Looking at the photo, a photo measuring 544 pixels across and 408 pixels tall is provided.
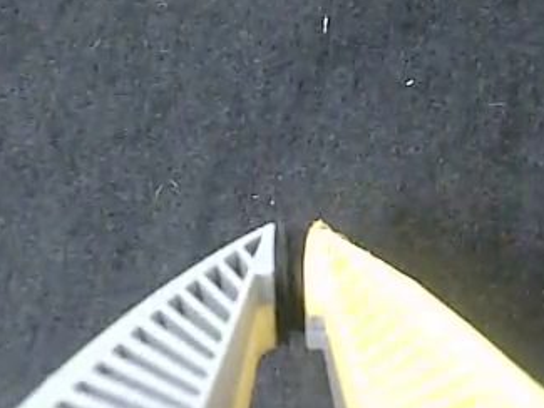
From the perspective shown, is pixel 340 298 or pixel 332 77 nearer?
pixel 340 298

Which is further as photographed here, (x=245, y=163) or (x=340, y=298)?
(x=245, y=163)

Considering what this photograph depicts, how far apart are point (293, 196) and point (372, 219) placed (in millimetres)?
19

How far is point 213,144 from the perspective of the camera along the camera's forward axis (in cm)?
18.3

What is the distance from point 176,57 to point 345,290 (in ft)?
0.286

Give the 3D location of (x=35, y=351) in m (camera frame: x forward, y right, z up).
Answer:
(0.182, -0.053, -0.033)

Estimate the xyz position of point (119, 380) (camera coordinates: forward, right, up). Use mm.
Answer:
(102, -19, -22)

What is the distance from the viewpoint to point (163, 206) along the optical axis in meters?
0.182

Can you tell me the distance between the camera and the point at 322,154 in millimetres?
179

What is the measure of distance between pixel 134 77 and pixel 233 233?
46 millimetres

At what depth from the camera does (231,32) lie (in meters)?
0.185

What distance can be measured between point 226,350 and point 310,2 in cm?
10.4

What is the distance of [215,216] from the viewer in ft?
0.592

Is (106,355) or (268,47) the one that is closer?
(106,355)

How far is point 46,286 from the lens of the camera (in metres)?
0.183

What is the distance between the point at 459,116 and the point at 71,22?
0.324 ft

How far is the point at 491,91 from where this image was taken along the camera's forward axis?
0.177 metres

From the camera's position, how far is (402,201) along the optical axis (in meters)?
0.176

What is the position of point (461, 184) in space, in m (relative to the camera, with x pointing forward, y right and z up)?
(0.175, 0.044, 0.004)

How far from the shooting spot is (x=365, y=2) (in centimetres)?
18.3

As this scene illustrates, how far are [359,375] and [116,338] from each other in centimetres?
3.4
